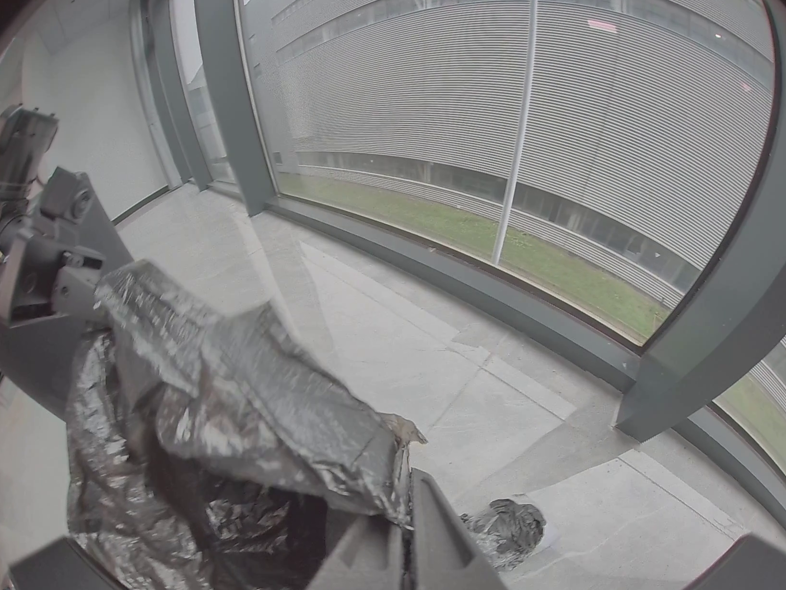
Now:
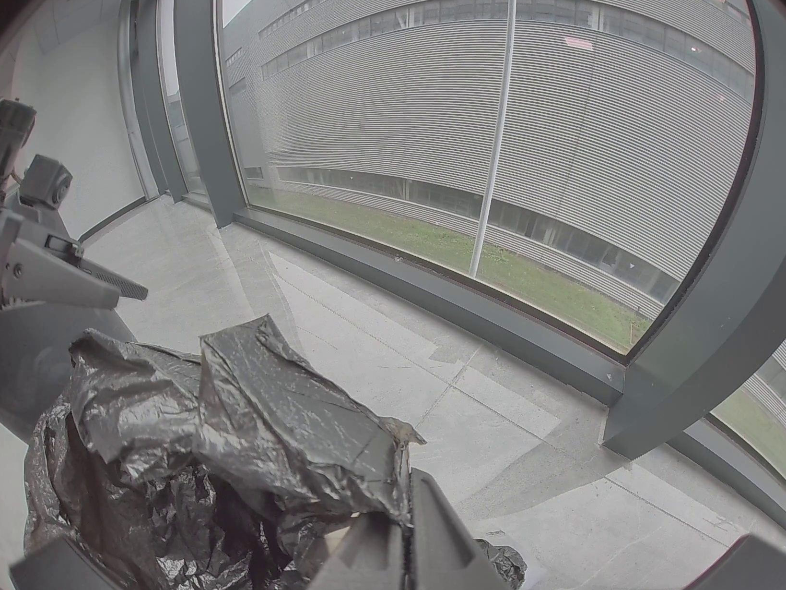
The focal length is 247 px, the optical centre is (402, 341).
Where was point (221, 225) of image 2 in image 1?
[252, 213]
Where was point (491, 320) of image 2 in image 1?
[519, 309]
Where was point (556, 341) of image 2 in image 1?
[577, 330]
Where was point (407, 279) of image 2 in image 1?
[440, 269]
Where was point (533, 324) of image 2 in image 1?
[557, 314]
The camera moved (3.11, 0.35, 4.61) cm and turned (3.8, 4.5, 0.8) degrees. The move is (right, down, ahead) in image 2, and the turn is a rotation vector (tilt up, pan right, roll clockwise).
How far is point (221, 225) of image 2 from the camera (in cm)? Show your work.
Match in image 1: (252, 213)
Lens distortion: too large to triangulate
Estimated depth: about 84.2 cm
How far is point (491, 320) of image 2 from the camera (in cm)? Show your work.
Match in image 1: (519, 309)
Lens distortion: small
With the camera's turn undone = (519, 309) rotated by (-3.8, -4.5, -0.8) degrees = (495, 325)
Shift in y = 325 - 320 = 5 px, too small to triangulate
Estimated depth: about 43.5 cm
